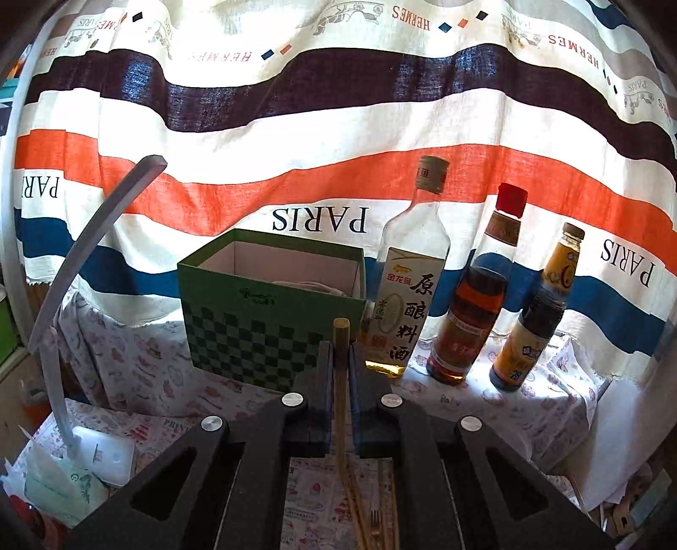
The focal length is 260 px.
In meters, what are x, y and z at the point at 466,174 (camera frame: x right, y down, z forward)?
(0.134, -0.112, 0.229)

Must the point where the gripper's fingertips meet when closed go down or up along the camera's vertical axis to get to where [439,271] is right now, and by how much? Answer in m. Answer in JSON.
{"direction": "up", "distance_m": 0.046}

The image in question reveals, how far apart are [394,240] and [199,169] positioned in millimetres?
222

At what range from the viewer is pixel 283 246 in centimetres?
32.7

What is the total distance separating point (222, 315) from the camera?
22.2cm

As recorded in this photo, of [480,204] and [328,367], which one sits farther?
[480,204]

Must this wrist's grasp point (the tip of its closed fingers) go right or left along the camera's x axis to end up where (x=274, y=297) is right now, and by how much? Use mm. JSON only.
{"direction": "left", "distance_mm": 51}

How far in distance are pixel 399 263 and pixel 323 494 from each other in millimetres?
313

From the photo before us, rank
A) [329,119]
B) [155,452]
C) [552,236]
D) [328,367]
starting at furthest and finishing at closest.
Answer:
[155,452] → [552,236] → [329,119] → [328,367]

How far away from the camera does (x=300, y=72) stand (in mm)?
172

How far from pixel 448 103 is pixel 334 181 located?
16.7cm

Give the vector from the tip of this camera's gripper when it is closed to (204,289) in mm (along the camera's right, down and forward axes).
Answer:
(-119, -28, 82)

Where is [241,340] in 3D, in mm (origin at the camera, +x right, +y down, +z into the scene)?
(-91, 56, 233)

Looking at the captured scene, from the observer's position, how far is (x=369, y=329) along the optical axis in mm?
282

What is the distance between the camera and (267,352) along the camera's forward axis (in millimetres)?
236

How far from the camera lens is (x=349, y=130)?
23.1cm

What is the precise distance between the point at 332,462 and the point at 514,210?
0.403 metres

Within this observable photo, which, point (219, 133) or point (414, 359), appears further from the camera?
point (414, 359)

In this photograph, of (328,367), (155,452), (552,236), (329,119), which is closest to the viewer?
(328,367)

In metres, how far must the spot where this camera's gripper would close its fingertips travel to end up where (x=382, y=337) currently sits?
0.163

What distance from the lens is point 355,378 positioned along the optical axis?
0.093 m

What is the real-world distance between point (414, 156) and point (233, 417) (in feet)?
1.401

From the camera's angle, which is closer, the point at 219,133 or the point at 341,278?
the point at 219,133

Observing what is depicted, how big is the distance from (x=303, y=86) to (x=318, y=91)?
0.015 metres

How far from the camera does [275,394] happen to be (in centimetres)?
29.0

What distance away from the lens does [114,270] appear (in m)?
0.259

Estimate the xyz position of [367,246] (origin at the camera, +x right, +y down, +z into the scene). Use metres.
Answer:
(0.040, -0.045, 0.327)
